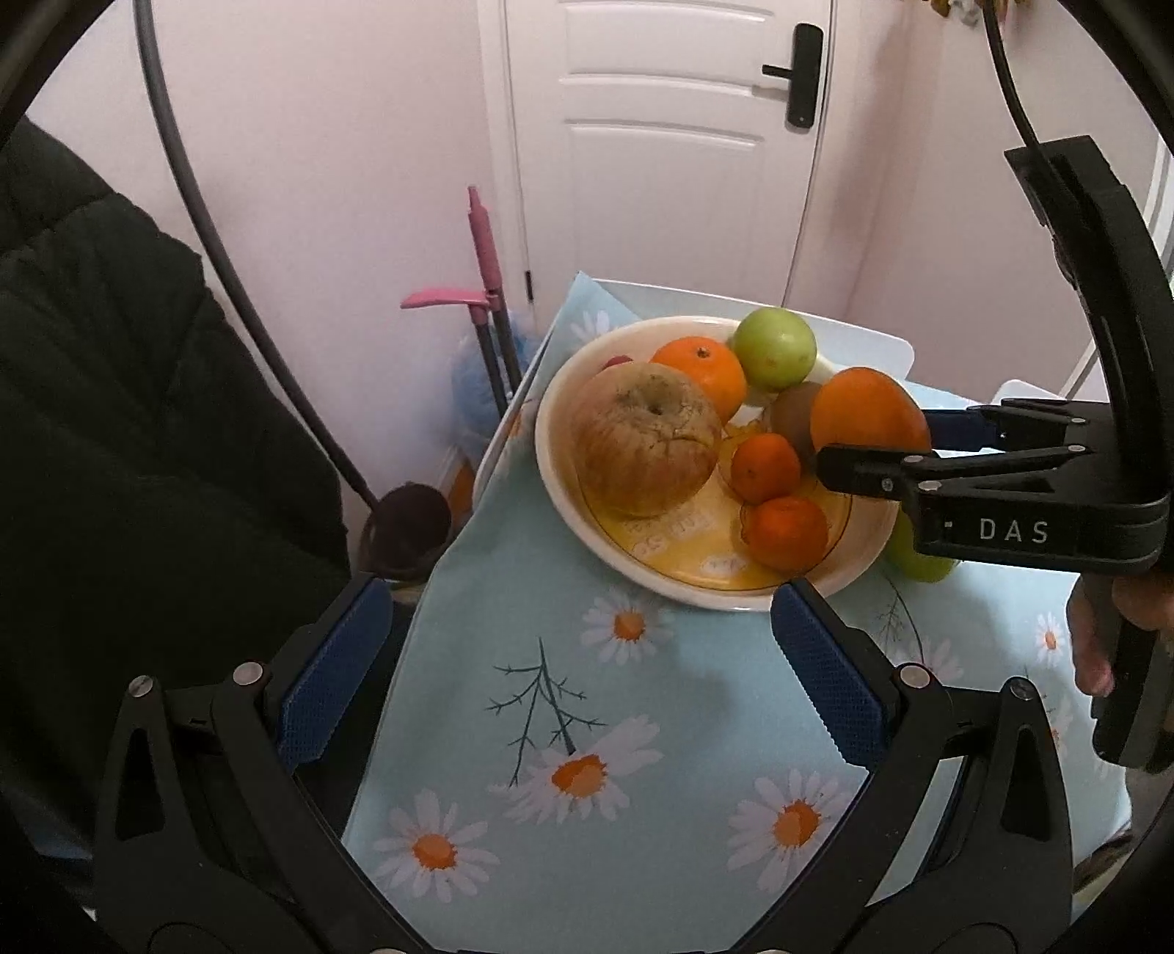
width of the wrinkled apple at pixel [646, 425]	6 centimetres
direct distance the green apple at pixel [772, 343]–the wrinkled apple at pixel [646, 425]	11 centimetres
greater camera distance (the wrinkled apple at pixel [646, 425], the green apple at pixel [772, 343])	the green apple
